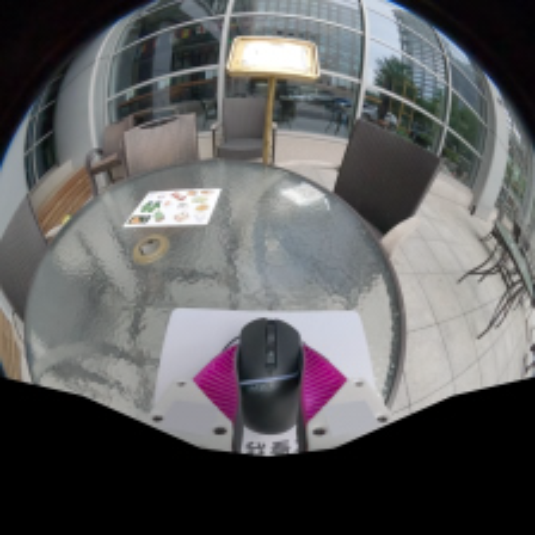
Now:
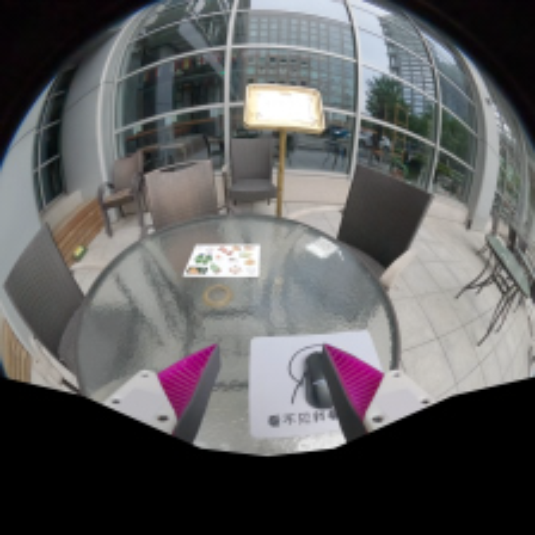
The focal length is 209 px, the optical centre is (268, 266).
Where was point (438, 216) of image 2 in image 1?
[442, 195]
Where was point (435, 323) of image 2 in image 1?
[436, 307]
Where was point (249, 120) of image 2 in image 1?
[233, 67]
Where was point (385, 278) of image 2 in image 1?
[385, 243]
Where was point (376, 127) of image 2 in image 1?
[382, 99]
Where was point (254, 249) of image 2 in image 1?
[212, 193]
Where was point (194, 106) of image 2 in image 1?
[187, 69]
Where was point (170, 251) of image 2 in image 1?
[122, 202]
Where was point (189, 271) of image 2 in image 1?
[132, 220]
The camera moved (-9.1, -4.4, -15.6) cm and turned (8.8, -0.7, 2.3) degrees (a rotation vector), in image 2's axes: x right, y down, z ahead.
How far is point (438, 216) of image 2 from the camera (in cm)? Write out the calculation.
Match in image 1: (442, 195)
Lens distortion: too large to triangulate
Depth by eye ≈ 298.2 cm
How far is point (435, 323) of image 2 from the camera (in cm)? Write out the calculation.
Match in image 1: (436, 307)
Lens distortion: too large to triangulate
Depth by eye ≈ 126.6 cm
